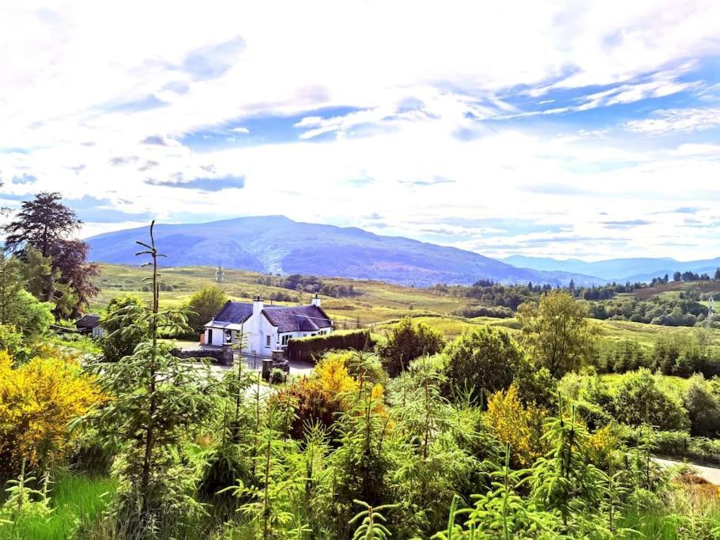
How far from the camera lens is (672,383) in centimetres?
2894

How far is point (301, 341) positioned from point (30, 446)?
3690cm

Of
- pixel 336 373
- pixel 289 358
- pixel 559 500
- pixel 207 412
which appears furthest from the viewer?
pixel 289 358

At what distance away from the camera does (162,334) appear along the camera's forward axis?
563cm

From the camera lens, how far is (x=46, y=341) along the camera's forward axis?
21.7m

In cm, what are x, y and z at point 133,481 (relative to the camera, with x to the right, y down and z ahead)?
(-243, 227, 534)

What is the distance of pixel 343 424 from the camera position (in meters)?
6.04

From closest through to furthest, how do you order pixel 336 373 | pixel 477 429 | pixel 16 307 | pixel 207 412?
1. pixel 207 412
2. pixel 477 429
3. pixel 336 373
4. pixel 16 307

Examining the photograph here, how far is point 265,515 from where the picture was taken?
455 cm

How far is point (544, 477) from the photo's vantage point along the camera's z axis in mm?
4680

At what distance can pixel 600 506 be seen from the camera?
233 inches

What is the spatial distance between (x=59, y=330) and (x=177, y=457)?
123 ft

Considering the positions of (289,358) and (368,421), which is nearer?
(368,421)

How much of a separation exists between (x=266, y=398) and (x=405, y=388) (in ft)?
11.3

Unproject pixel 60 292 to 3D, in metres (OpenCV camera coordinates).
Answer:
(-24.71, 1.89, 40.97)

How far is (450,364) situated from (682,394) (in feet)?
46.1

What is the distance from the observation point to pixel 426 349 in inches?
1271

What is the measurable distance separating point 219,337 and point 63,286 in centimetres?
1537

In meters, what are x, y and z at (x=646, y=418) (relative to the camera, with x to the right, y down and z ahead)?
(12.59, 6.54, 21.86)

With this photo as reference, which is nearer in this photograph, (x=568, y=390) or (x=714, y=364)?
(x=568, y=390)

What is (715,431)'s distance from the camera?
25.4 meters

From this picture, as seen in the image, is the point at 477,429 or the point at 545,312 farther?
the point at 545,312

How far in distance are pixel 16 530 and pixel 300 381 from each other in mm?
8893
